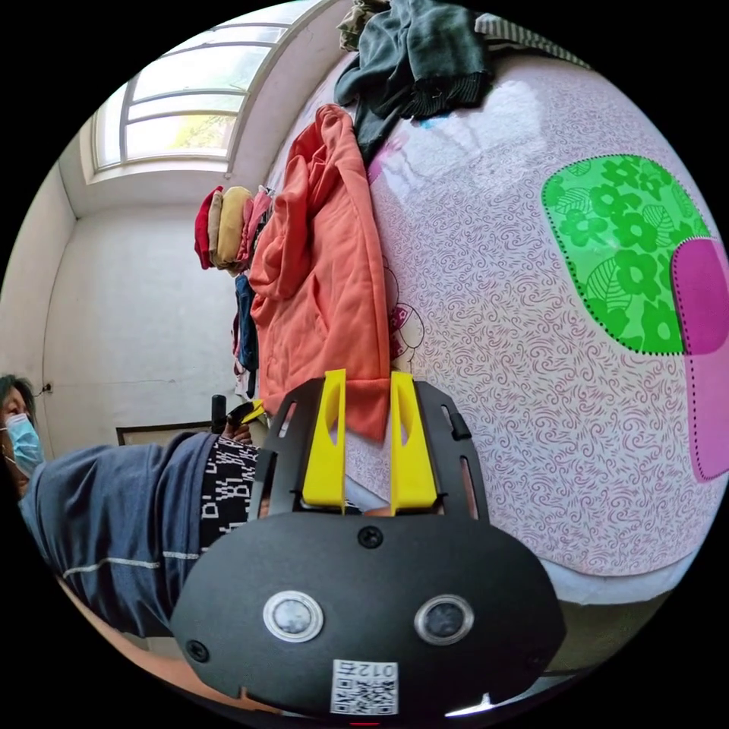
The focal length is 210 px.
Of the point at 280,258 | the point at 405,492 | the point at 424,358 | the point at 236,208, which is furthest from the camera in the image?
the point at 236,208

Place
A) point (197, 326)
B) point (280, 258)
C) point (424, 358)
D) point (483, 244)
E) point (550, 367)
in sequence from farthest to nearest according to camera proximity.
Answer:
1. point (197, 326)
2. point (280, 258)
3. point (424, 358)
4. point (483, 244)
5. point (550, 367)

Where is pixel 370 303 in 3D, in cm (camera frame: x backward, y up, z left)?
(-20.8, 6.9, -0.3)

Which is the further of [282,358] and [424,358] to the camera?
[282,358]

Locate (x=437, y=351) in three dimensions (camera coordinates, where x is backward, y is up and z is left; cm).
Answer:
(-17.6, 1.8, -6.1)

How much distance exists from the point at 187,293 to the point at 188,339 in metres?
0.556

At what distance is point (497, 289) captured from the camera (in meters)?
0.131

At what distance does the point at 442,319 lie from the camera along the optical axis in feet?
0.562

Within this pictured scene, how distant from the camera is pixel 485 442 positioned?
0.138 metres

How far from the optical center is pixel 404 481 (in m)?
0.065

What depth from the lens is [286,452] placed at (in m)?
0.072

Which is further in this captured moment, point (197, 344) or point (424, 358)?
point (197, 344)

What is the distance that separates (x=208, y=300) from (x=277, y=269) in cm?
239.2

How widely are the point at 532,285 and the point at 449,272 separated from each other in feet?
0.236

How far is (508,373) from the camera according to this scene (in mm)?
127

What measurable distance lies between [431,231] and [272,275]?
40.4cm

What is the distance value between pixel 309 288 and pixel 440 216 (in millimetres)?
258

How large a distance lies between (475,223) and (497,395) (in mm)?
139

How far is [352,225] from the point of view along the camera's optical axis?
0.832ft

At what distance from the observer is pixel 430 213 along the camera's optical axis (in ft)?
0.568

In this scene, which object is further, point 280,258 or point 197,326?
point 197,326

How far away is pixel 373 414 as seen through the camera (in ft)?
0.716

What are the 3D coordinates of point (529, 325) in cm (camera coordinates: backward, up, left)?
(-11.4, 3.0, -10.7)
